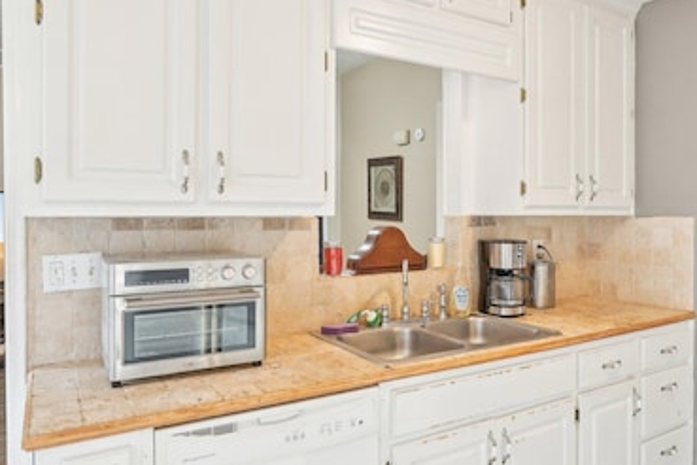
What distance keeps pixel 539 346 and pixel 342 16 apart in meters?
1.37

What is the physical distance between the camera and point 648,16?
9.08ft

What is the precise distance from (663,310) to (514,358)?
3.78ft

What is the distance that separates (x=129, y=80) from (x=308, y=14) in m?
0.62

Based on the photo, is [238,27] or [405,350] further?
[405,350]

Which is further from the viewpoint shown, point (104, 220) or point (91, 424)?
point (104, 220)

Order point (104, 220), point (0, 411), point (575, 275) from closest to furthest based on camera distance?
point (104, 220), point (575, 275), point (0, 411)

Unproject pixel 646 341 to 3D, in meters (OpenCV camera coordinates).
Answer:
(1.31, 0.48, 2.43)

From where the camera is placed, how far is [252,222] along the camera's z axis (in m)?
2.16

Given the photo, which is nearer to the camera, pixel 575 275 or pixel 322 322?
pixel 322 322

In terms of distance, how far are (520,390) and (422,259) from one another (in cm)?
79

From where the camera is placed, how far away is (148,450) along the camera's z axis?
1430 mm

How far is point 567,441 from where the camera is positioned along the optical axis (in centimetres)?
217

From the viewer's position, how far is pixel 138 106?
1.68 m

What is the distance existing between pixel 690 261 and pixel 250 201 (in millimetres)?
2133

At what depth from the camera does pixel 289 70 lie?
1879 mm

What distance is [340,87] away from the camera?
2300 millimetres

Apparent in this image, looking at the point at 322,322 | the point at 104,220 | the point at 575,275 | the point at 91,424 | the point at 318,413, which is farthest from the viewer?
the point at 575,275

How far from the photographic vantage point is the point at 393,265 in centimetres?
252

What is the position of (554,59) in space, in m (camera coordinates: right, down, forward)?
(0.94, -0.79, 2.51)

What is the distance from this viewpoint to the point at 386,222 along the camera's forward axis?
8.30ft

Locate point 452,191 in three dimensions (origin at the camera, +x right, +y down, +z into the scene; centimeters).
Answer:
(49, -19, 265)

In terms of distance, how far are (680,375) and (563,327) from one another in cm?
77
